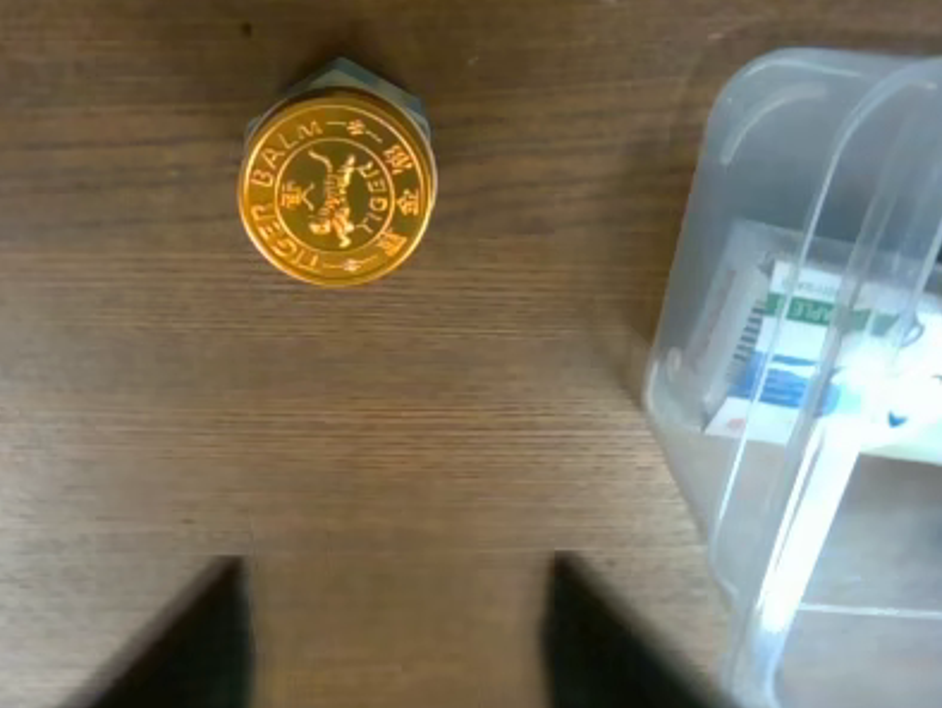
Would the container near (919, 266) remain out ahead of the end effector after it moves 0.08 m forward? no
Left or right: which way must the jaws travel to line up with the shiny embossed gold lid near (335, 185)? left
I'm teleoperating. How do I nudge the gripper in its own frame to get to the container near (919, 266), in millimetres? right 77; up 29; forward 35
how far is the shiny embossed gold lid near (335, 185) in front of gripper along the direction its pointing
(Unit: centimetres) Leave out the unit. 7.6
